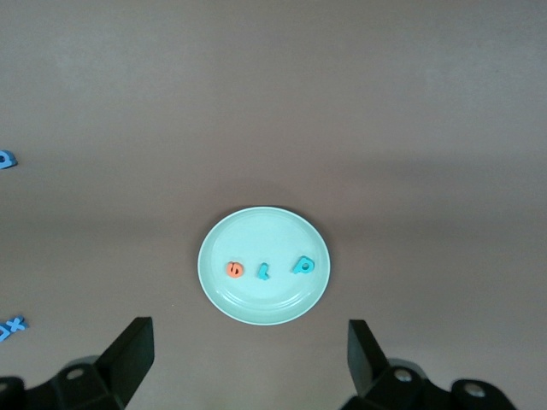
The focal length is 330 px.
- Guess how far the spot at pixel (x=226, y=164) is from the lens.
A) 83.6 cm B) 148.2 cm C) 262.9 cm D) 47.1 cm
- D
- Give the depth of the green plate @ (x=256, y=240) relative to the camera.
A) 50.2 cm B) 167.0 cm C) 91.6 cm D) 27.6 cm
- A
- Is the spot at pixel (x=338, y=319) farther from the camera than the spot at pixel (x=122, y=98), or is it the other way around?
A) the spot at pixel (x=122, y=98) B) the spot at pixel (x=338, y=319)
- B
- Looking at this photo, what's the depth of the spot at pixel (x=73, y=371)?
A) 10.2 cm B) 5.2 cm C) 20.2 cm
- A
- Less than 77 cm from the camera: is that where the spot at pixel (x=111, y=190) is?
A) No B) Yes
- B
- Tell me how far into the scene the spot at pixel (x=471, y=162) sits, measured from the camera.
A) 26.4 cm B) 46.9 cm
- B
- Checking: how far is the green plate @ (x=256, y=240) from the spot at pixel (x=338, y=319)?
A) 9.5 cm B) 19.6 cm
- B
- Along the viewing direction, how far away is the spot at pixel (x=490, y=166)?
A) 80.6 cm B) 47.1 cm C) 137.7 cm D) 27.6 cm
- B
